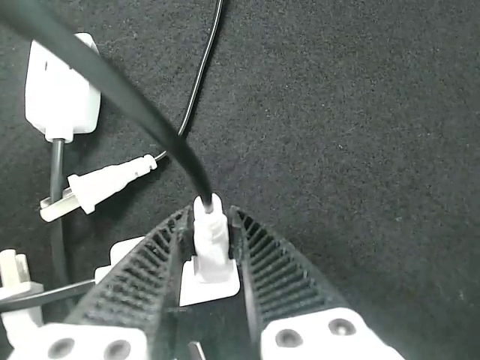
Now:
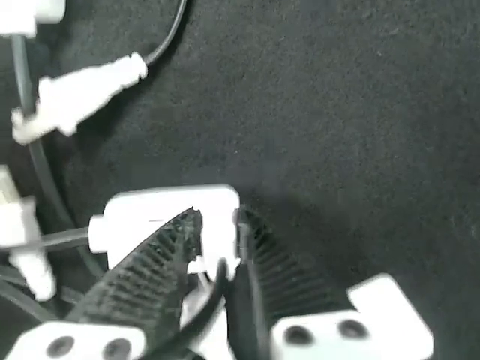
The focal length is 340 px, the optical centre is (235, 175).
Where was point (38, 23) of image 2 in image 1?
[75, 133]
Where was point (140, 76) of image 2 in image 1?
[151, 168]
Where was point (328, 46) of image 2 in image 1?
[300, 143]
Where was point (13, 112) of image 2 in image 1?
[42, 203]
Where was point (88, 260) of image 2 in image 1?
hidden
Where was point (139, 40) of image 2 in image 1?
[151, 145]
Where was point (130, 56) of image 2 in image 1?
[143, 156]
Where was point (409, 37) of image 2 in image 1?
[361, 134]
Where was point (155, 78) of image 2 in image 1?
[163, 170]
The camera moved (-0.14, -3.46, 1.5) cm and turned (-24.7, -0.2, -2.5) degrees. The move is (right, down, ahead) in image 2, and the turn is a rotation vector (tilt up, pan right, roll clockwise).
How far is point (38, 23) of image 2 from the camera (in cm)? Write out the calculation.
Same point in image 1: (75, 133)
Lens distortion: small
Without the rotation = (75, 133) rotated by (24.7, 0.2, 2.5) degrees = (55, -44)
Parallax in y = -44 - 23 = -67 px
Pixels from centre = -44 - 175 = -219 px
Depth = (focal length * move down - pixels from centre * move ahead) / parallax = (340 * (-3.46) - (-219) * 1.5) / (-67) = (-1176.4 - (-328.5)) / (-67) = -847.9 / (-67) = 12.7 cm
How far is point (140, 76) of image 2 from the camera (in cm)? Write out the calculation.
Same point in image 1: (151, 168)
Lens distortion: small
Without the rotation = (151, 168) rotated by (24.7, 0.2, 2.5) degrees = (147, 6)
Parallax in y = 6 - 76 = -70 px
Pixels from centre = 6 - 175 = -169 px
Depth = (focal length * move down - pixels from centre * move ahead) / parallax = (340 * (-3.46) - (-169) * 1.5) / (-70) = (-1176.4 - (-253.5)) / (-70) = -922.9 / (-70) = 13.2 cm
